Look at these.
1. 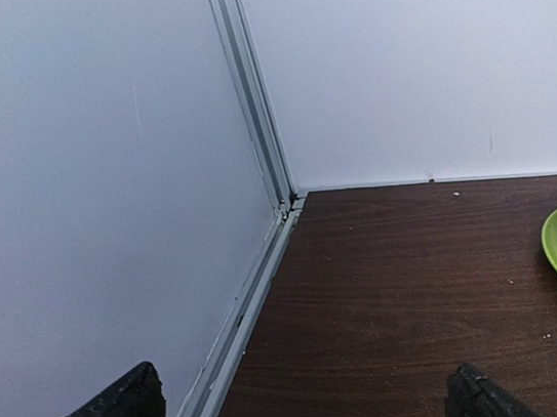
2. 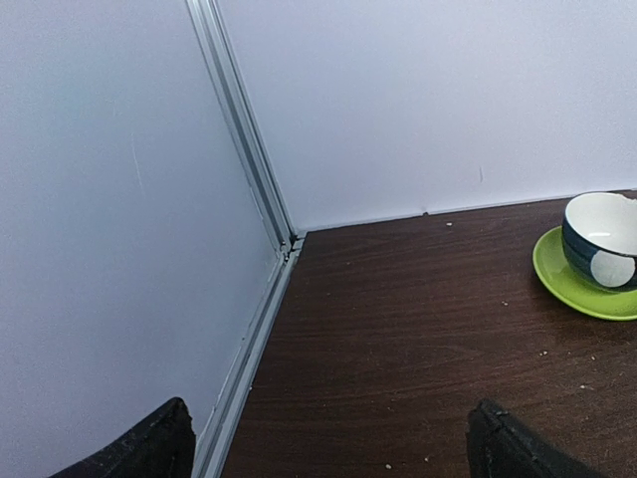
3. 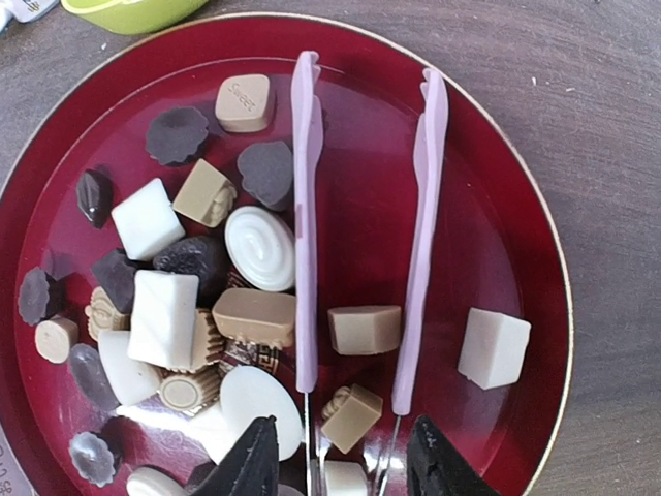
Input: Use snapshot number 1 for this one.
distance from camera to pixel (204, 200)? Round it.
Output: about 14 inches
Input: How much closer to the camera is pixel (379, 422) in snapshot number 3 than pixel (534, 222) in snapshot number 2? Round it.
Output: 9 inches
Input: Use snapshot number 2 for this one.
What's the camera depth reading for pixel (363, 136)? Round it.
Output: about 17 inches
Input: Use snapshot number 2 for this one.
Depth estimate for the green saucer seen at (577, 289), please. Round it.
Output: about 10 inches
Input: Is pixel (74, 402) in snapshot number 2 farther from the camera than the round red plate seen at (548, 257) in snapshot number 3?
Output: yes
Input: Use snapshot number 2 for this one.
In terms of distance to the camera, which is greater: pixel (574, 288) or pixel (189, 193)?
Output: pixel (189, 193)
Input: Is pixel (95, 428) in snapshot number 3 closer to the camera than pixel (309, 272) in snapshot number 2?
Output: yes
